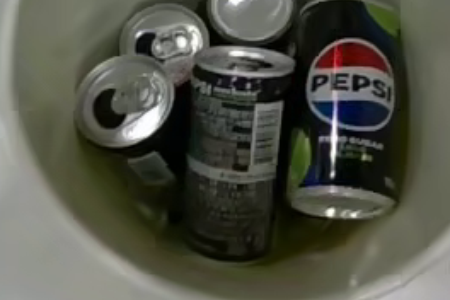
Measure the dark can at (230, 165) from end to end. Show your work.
Physical span ≈ 10.9 cm
Opposite edges: (218, 257), (246, 46)
Span in pixels = √((246 - 218)² + (257 - 46)²) = 213 px
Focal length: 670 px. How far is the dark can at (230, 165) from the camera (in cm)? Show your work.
Depth = focal length · physical span / span in pixels = 670 · 10.9 / 213 = 34.3 cm
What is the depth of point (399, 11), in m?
0.354
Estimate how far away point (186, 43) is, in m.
0.386
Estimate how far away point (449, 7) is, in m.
0.306
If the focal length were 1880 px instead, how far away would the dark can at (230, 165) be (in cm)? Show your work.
Depth = focal length · physical span / span in pixels = 1880 · 10.9 / 213 = 96.2 cm
